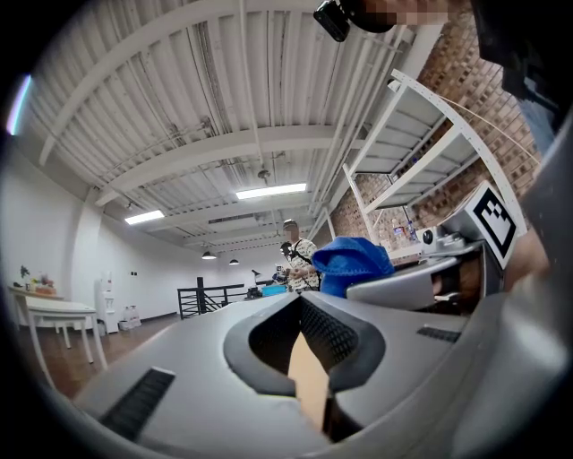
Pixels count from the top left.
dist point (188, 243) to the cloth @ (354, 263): 5.13 meters
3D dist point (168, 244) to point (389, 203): 5.13 meters
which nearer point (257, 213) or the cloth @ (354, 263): the cloth @ (354, 263)
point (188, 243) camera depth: 3.78 meters
